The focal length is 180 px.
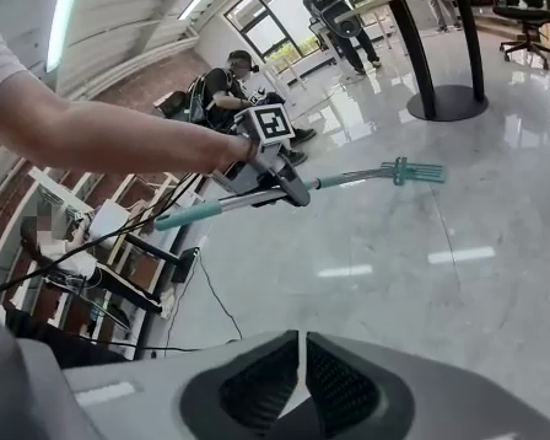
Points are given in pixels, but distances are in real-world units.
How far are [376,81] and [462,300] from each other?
7.145 feet

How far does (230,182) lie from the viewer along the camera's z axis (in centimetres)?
29.3

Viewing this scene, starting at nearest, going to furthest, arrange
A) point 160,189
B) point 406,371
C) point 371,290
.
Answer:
point 406,371 < point 371,290 < point 160,189

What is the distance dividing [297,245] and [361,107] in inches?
53.36

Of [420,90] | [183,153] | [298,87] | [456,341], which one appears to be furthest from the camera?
[298,87]

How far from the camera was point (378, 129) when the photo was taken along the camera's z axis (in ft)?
3.592

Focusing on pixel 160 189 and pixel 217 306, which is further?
pixel 160 189

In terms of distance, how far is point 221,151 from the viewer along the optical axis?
11.22 inches

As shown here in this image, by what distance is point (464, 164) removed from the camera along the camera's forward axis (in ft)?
1.909

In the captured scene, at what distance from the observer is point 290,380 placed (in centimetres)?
8.7

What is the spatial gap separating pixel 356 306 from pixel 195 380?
68.1cm

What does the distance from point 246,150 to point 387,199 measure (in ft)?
2.390

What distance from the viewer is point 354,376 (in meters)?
0.055

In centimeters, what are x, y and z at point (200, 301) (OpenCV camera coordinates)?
(-55.7, 58.0, 124.7)

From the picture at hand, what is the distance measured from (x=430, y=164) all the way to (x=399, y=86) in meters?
1.173

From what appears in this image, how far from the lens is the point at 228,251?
1389 mm

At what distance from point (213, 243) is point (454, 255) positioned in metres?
1.663

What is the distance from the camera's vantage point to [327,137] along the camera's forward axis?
4.725ft

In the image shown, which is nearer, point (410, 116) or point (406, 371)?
point (406, 371)

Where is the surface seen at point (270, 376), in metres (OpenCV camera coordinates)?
(-0.004, 0.076, 0.073)

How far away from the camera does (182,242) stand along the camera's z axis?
7.107 feet

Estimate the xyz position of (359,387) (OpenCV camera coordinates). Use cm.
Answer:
(3.2, 6.6, 5.1)
